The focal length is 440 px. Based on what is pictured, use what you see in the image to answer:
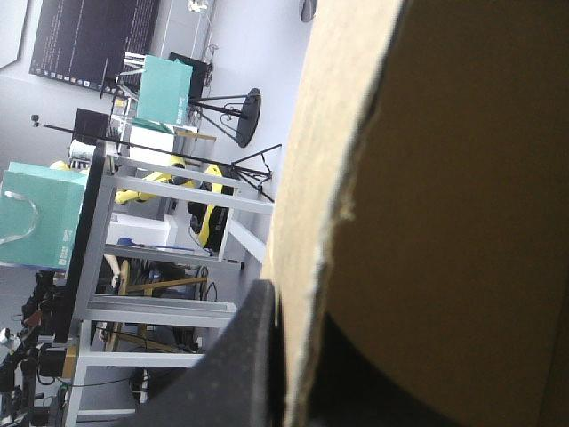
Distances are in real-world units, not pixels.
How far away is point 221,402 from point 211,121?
3814 mm

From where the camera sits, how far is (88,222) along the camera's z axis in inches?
67.49

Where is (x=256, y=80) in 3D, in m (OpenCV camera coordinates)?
(-0.196, -0.886, 3.506)

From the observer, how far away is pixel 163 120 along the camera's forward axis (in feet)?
10.319

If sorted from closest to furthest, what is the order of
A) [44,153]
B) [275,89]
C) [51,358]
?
[51,358] → [275,89] → [44,153]

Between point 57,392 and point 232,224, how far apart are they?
55.27 inches

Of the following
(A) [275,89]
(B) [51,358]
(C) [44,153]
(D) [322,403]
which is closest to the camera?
(D) [322,403]

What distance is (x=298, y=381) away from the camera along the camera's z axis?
6.8cm

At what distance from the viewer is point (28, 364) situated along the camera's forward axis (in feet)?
5.588

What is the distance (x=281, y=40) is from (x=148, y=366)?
2232 millimetres

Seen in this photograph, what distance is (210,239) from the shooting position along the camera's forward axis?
3433 millimetres

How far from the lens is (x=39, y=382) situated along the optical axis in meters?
1.862

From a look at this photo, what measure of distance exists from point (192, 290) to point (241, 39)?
2.284m

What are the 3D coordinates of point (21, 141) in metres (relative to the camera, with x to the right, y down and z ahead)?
(-3.008, -0.577, 5.157)

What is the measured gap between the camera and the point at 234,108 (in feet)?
12.470

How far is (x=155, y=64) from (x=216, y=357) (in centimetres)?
326.7

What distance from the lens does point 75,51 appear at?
515.1 cm

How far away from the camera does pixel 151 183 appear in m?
1.884

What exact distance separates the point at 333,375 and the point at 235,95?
3.802 m

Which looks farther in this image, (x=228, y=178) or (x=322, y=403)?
(x=228, y=178)

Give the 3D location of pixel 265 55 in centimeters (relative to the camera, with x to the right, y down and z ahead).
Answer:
(-12.1, -104.0, 336.9)

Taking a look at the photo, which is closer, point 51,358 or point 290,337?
point 290,337

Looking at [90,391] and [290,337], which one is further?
[90,391]
